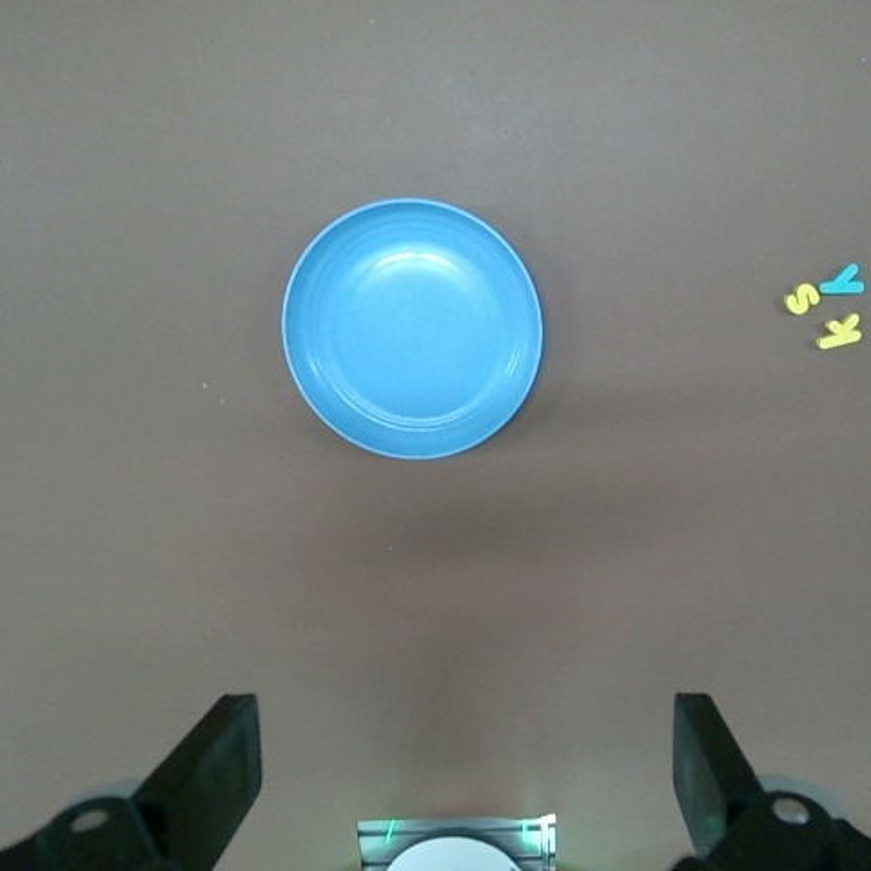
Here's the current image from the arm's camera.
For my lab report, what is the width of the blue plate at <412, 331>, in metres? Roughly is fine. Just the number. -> 0.20
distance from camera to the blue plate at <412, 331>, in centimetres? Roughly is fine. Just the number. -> 55
